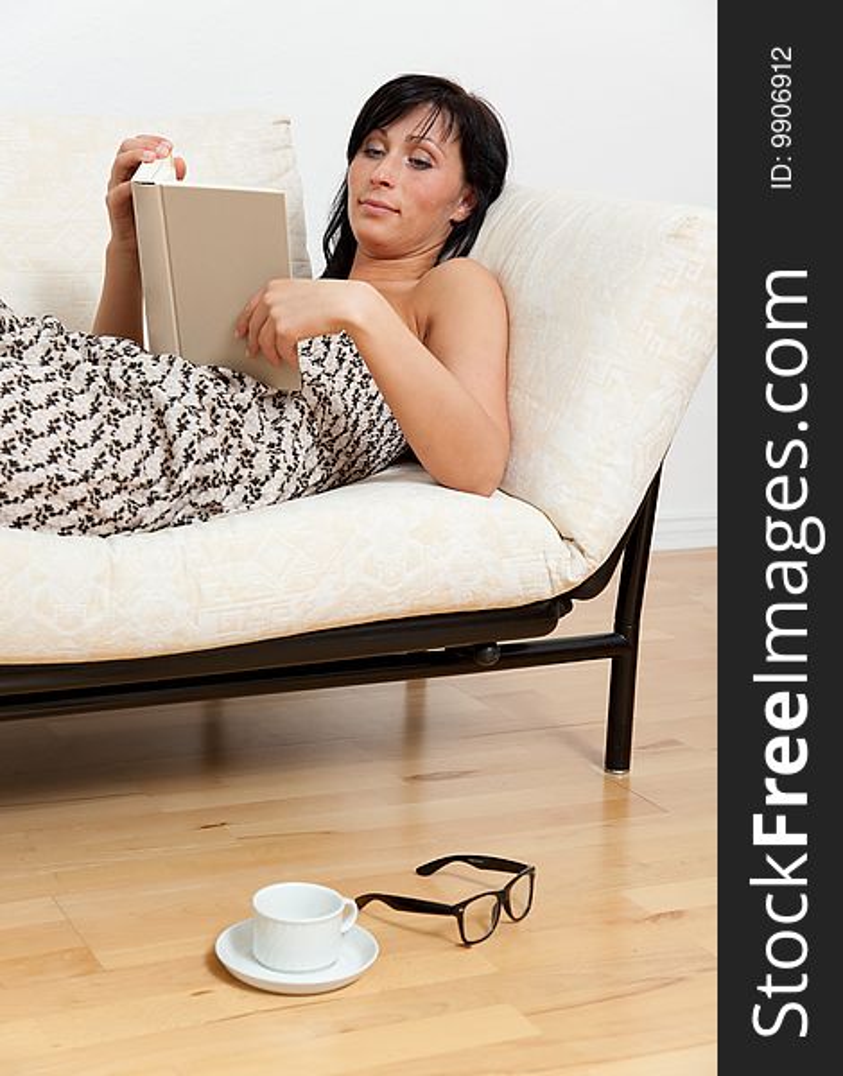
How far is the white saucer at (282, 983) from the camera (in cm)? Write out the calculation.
Opposite edges: (213, 952), (377, 960)
Real size: about 16.9 cm
Apparent size = sqrt((377 - 213)^2 + (960 - 952)^2) = 164 px
Focal length: about 3040 px
Distance from the camera = focal length * real size / apparent size = 3040 * 16.9 / 164 = 313.3 cm
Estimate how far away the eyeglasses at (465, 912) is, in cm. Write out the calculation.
Opposite edges: (366, 893), (517, 922)
Real size: about 16.8 cm
Apparent size = sqrt((517 - 366)^2 + (922 - 893)^2) = 154 px
Distance from the camera = focal length * real size / apparent size = 3040 * 16.8 / 154 = 331.6 cm
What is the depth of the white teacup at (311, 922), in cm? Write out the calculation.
Opposite edges: (251, 918), (357, 918)
Real size: about 10.9 cm
Apparent size = 357 - 251 = 106 px
Distance from the camera = focal length * real size / apparent size = 3040 * 10.9 / 106 = 312.6 cm
